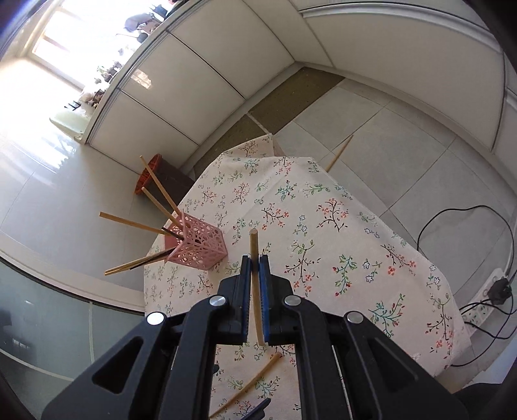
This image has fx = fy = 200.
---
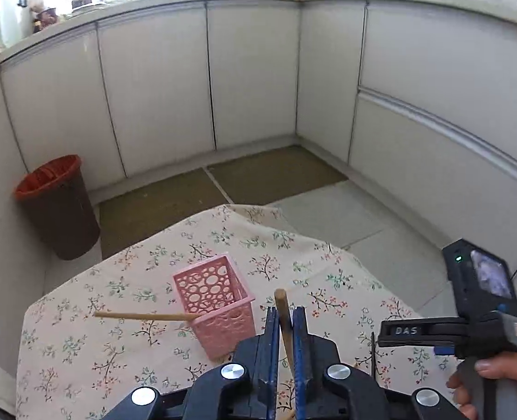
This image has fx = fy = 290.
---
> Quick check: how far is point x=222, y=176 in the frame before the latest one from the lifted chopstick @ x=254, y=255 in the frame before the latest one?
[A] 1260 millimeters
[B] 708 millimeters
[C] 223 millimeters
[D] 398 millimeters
[D] 398 millimeters
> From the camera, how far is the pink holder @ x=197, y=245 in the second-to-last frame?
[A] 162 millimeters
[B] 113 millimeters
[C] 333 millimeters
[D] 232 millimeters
[C] 333 millimeters
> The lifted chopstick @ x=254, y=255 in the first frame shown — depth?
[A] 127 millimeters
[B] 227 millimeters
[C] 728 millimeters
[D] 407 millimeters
[A] 127 millimeters
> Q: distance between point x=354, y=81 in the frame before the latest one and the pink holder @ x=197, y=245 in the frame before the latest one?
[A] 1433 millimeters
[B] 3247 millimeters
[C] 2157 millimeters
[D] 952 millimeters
[D] 952 millimeters
